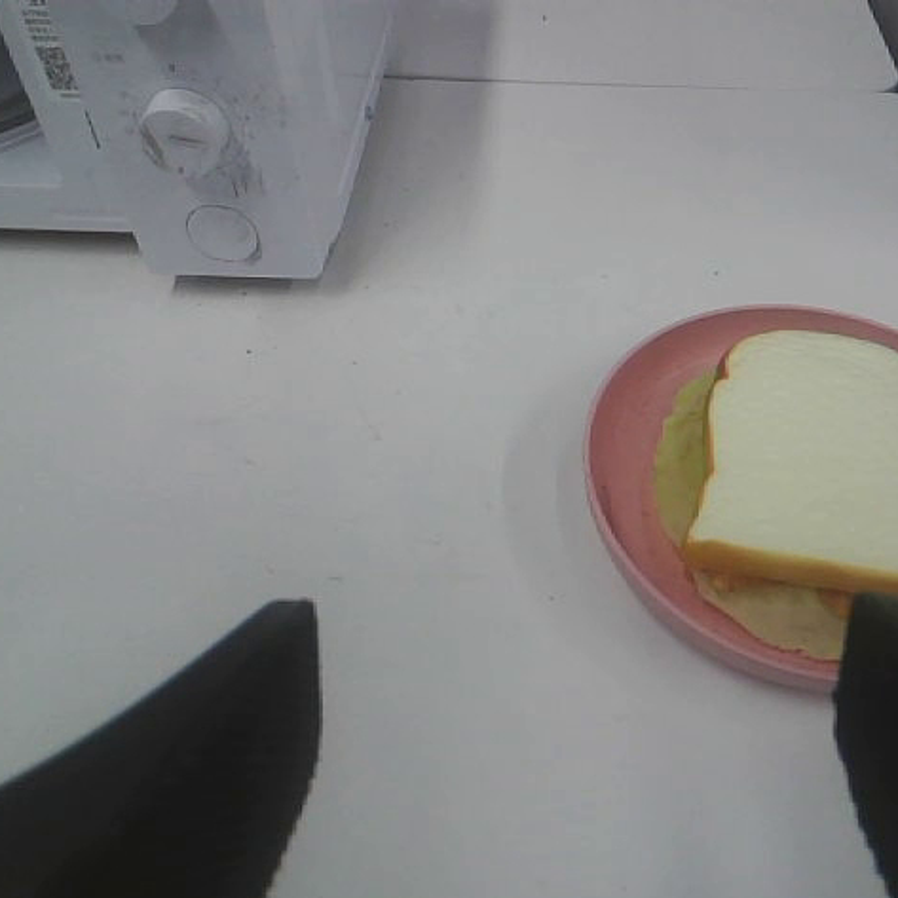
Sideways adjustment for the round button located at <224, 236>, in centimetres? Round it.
To be in line with the round button located at <224, 236>, the fingertips should slide 18 cm to the left.
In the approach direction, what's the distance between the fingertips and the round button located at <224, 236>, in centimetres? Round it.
The approach depth from the fingertips to the round button located at <224, 236> is about 40 cm.
